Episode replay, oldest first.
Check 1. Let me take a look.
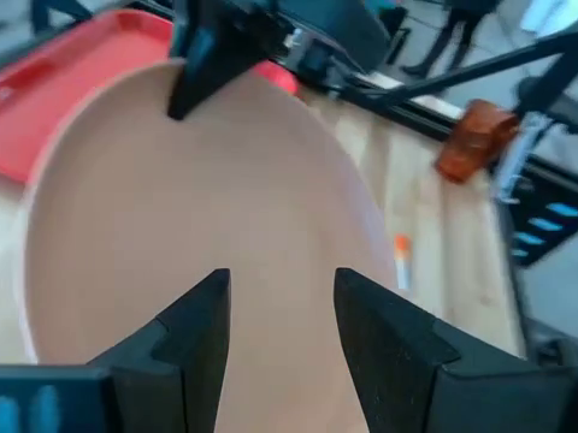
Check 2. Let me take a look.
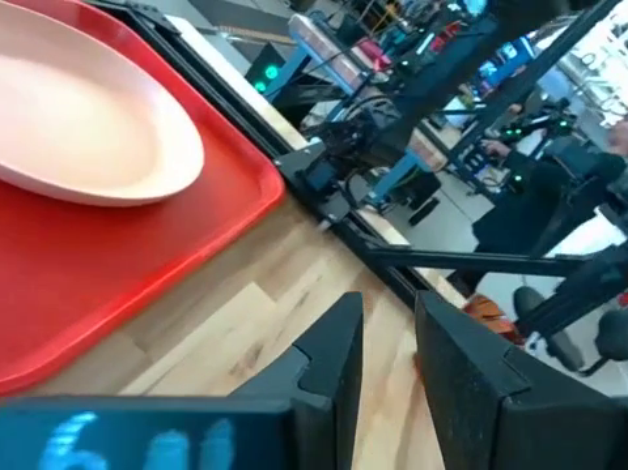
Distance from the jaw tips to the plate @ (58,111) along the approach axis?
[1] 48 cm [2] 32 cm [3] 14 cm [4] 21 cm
2
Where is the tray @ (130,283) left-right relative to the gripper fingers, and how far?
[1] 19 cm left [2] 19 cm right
1
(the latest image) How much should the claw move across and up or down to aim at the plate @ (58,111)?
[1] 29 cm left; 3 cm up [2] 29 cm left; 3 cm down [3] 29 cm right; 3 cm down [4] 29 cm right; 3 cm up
1
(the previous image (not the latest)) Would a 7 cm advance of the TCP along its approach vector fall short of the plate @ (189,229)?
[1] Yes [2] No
1
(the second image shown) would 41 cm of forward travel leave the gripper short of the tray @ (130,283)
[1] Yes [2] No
2
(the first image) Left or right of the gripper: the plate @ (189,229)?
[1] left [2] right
1
